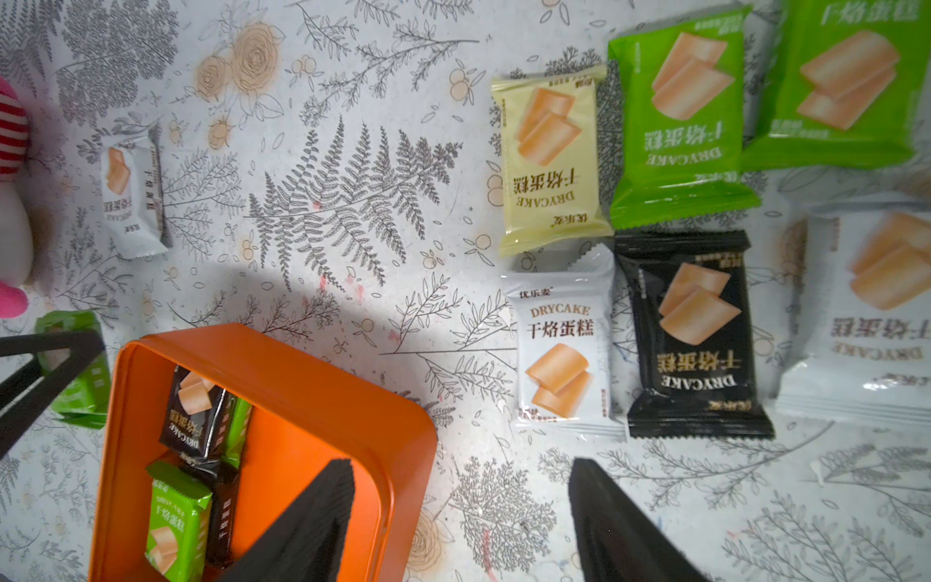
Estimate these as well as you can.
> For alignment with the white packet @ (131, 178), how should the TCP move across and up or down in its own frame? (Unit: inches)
9.6in left and 2.0in up.
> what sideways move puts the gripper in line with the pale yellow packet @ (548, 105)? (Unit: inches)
1.6in right.
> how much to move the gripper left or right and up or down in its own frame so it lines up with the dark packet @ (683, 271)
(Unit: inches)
3.8in right and 1.2in up.
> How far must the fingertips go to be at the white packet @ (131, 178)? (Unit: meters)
0.308m.
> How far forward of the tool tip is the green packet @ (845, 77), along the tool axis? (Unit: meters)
0.083m.
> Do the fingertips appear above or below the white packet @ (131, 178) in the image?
Below.
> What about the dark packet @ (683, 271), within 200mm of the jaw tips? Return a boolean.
True
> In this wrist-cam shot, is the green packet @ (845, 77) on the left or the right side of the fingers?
Right.
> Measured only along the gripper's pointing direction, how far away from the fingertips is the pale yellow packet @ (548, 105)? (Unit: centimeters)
11.2cm.
